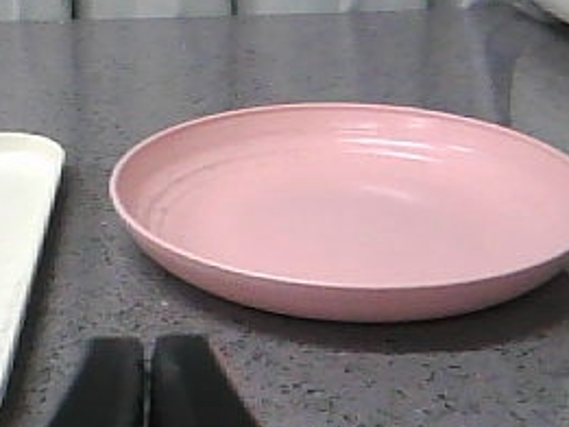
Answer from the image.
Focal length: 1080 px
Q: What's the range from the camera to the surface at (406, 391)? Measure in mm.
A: 367 millimeters
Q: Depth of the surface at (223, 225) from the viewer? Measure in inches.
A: 18.3 inches
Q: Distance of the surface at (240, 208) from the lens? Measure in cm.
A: 48.2 centimeters
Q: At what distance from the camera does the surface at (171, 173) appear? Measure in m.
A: 0.498 meters
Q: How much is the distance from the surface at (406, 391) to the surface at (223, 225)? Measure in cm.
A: 12.9 centimeters
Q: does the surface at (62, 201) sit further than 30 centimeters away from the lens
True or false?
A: true
